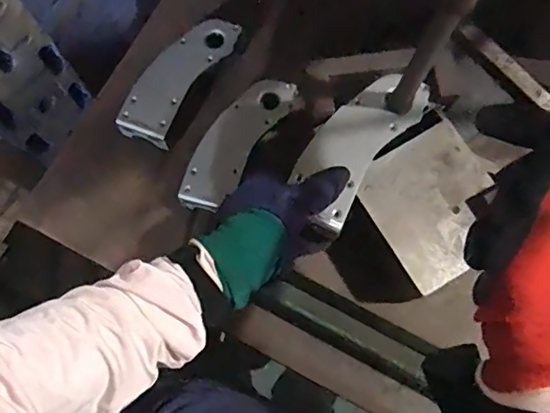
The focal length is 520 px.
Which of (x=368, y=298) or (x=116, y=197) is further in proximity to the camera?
(x=116, y=197)

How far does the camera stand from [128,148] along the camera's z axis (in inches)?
24.68

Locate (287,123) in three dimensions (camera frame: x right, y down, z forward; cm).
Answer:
(1.4, -9.6, 60.9)

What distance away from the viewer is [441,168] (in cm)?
48.8

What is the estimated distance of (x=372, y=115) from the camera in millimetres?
492

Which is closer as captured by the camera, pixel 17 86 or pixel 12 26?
pixel 12 26

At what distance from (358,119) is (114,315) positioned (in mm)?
277

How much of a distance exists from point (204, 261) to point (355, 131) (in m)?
0.19

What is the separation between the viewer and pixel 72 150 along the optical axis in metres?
0.62

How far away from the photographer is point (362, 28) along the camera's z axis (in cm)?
66.5

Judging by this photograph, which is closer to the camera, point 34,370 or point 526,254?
point 526,254

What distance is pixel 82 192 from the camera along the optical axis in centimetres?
62.0

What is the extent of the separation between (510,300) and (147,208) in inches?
17.72

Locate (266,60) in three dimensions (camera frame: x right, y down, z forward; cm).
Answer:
(-1.1, -18.6, 66.5)

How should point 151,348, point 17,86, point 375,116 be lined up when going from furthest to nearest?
point 17,86
point 375,116
point 151,348

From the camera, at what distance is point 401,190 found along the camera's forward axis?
0.48 meters

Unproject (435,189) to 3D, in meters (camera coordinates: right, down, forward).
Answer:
(0.149, -0.016, 0.487)

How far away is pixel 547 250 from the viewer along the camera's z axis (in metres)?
0.24

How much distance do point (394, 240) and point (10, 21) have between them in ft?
1.79

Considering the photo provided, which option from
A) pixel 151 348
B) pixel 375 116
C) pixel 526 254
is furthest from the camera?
pixel 375 116

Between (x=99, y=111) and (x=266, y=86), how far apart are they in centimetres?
20.6

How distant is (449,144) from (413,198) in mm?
63

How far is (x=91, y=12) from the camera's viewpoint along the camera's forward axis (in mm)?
964
